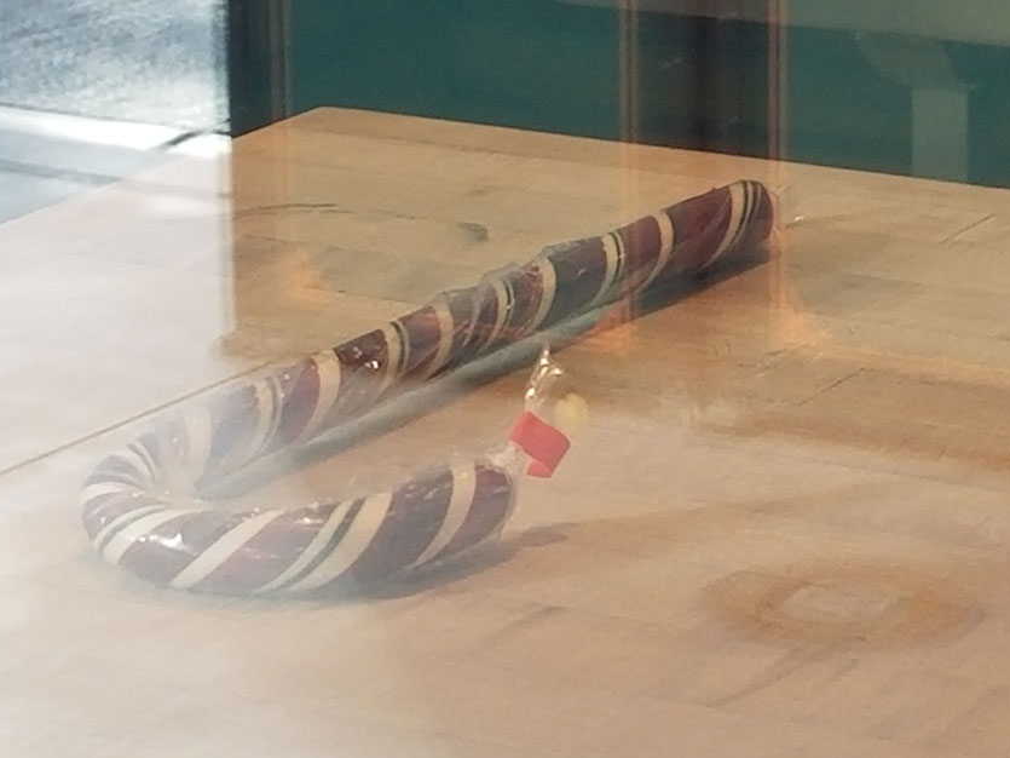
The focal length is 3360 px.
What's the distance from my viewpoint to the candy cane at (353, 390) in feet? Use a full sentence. The depth of the candy cane at (353, 390) is 4.7 feet.
